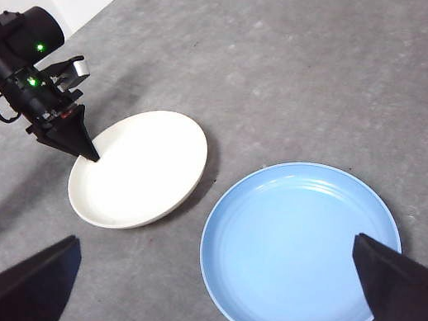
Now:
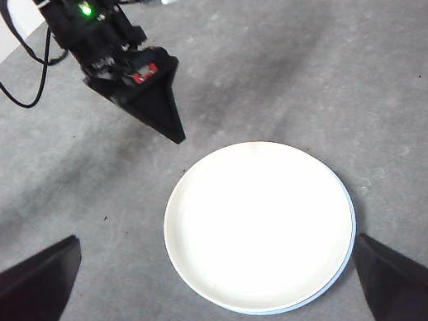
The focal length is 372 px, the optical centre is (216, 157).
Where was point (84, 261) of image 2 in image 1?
[104, 265]
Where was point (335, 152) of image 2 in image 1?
[381, 174]
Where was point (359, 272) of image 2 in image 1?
on the gripper
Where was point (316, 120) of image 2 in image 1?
[361, 139]
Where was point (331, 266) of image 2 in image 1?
hidden
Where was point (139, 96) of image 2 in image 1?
moved
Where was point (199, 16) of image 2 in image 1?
[242, 23]
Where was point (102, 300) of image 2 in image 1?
[120, 309]
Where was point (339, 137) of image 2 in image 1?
[385, 158]
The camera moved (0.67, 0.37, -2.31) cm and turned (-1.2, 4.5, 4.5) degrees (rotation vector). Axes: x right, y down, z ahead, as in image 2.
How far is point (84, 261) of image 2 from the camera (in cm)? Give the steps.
In image 1: (104, 265)
Lens distortion: small
Without the rotation = (104, 265) rotated by (1.2, -4.5, -4.5) degrees = (81, 269)
Parallax in y = 269 − 261 = 8 px, too small to triangulate
Depth ≈ 46.5 cm
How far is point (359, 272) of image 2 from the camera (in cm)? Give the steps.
In image 1: it moves with the camera, so can't triangulate
Depth ≈ 11.8 cm
